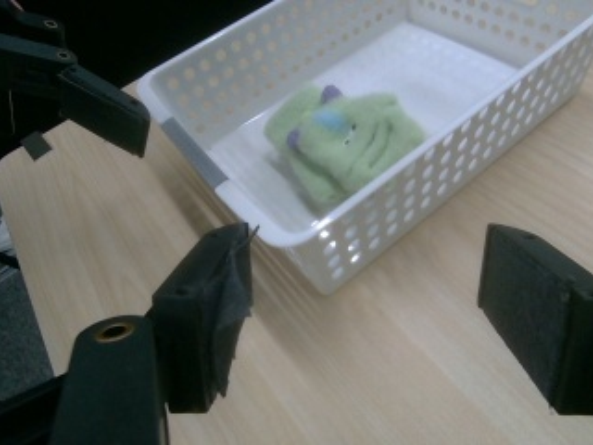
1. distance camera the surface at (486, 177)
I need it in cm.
28.1 centimeters
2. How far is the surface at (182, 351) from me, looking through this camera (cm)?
6.6 centimeters
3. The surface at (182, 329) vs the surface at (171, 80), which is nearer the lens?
The surface at (182, 329)
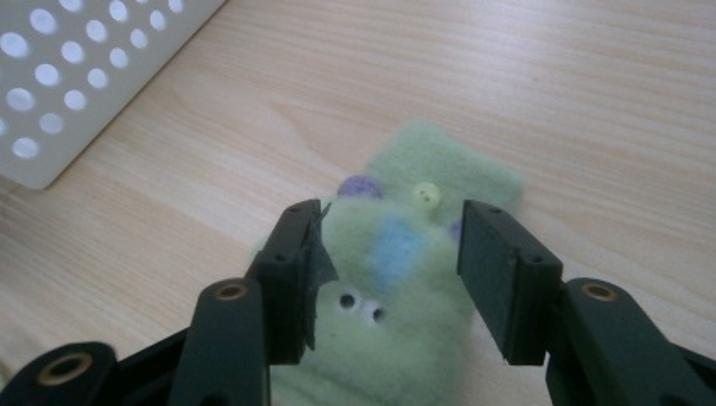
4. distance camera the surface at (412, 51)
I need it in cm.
18.9 centimeters
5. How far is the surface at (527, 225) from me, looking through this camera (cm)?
14.0 centimeters
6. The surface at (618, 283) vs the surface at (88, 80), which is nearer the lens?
The surface at (618, 283)
